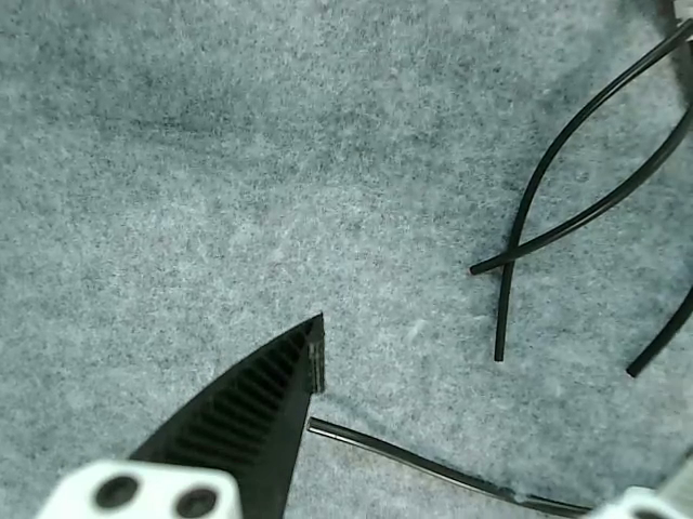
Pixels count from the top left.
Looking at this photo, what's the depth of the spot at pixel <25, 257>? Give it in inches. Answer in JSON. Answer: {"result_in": 7.6}
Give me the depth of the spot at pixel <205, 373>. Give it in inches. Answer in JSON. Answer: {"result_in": 7.8}
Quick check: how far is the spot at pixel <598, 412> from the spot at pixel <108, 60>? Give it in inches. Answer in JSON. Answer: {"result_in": 8.9}
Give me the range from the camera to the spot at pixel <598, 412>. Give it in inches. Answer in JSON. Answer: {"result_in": 7.5}
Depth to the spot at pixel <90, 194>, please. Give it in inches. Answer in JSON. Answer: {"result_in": 7.3}
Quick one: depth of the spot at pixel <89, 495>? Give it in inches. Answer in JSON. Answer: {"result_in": 2.7}
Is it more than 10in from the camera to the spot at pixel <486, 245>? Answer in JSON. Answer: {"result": false}
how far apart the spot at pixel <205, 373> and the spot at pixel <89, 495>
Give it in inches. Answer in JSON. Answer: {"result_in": 5.2}
